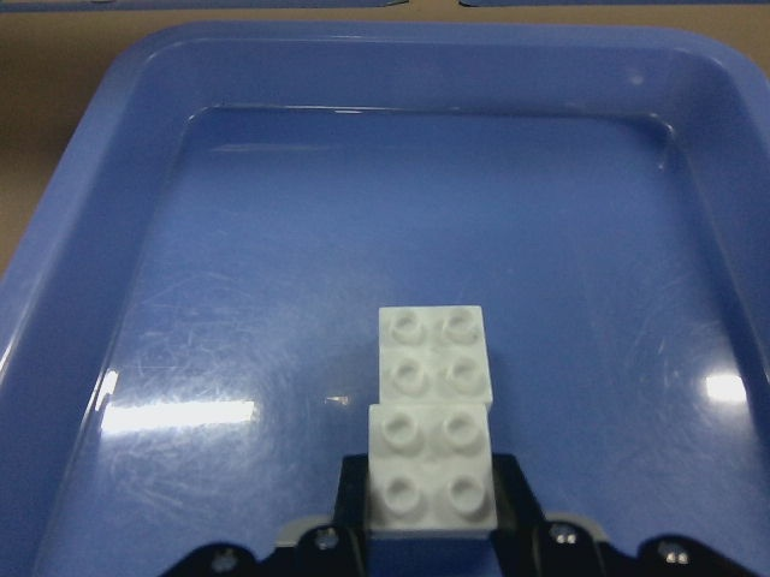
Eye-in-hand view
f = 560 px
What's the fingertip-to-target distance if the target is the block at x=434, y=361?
about 4 cm
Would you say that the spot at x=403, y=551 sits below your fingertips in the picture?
yes
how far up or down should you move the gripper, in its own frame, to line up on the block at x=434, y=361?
4 cm up
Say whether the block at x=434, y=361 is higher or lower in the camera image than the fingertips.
higher
